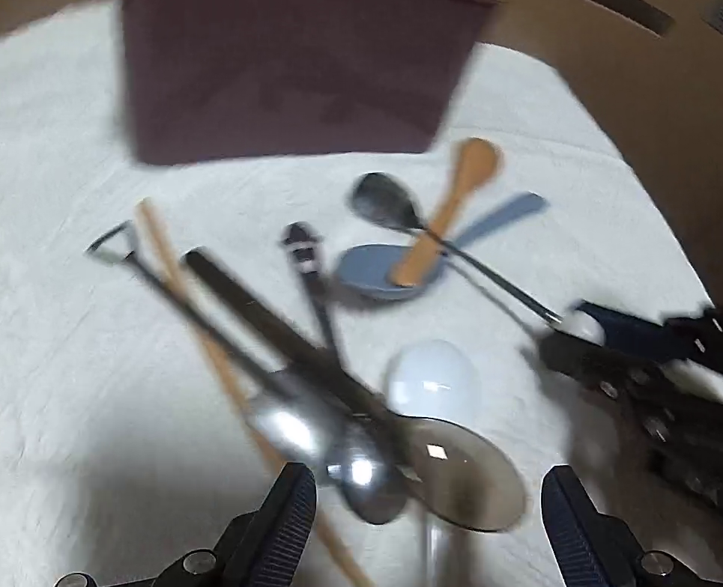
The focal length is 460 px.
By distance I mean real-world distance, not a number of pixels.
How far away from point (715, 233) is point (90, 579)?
99.0 centimetres

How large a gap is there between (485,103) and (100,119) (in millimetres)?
268

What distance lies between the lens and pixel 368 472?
14.9cm

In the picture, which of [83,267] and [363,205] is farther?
[363,205]

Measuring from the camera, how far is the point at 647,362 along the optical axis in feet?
0.450

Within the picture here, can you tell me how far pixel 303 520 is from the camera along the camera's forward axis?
3.87 inches

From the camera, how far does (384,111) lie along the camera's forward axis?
9.35 inches

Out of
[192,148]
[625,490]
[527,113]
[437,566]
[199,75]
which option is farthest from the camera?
[527,113]

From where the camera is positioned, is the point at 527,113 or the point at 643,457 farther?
the point at 527,113

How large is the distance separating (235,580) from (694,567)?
0.670ft

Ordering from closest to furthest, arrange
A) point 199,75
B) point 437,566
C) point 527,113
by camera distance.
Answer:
point 437,566, point 199,75, point 527,113

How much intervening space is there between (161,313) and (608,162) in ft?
1.098

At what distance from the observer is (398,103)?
235 mm

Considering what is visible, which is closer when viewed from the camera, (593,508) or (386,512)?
(593,508)

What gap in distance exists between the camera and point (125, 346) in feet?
0.535

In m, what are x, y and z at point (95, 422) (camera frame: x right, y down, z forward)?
(-0.098, 0.043, 0.143)

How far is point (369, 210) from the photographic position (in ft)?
0.734

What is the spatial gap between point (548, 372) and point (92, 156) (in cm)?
26.3

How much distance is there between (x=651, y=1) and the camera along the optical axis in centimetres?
35.7

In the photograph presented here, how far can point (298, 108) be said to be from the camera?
220 mm

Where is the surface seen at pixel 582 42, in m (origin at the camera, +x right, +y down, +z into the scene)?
(0.226, -0.284, 0.409)

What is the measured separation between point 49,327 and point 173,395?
67 mm

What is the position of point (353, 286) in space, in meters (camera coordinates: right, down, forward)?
(-0.003, -0.003, 0.187)
